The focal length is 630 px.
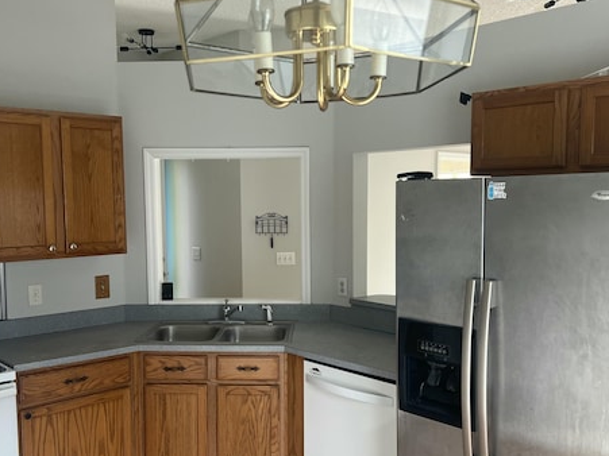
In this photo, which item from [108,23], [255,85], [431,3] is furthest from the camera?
[108,23]

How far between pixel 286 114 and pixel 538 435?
2.44 metres

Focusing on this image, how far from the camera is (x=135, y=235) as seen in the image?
3840 millimetres

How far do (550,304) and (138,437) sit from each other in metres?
2.23

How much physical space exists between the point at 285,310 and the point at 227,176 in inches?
36.9

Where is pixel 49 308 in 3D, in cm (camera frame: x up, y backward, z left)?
(-45, -349, 142)

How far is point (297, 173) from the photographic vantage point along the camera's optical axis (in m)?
3.95

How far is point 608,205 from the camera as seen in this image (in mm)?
1865

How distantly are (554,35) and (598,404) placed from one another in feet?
5.42

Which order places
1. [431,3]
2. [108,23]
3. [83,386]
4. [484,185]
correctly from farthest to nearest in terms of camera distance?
[108,23] → [83,386] → [484,185] → [431,3]

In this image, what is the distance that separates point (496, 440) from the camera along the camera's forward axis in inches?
83.8

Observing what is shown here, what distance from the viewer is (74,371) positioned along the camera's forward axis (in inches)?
118

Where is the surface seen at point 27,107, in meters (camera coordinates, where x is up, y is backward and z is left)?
(0.64, -3.37, 1.47)

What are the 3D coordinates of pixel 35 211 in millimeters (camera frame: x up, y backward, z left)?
(82, -3087, 1314)

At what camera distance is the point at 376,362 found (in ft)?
9.28

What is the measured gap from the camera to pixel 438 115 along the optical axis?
3.27 meters

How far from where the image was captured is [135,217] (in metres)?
3.83

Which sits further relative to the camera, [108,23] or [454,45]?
[108,23]

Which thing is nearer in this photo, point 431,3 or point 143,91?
point 431,3

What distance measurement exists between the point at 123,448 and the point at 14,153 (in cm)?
156

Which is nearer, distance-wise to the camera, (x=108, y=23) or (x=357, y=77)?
(x=357, y=77)

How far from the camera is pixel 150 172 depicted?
12.7 feet

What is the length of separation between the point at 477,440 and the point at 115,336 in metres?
2.05
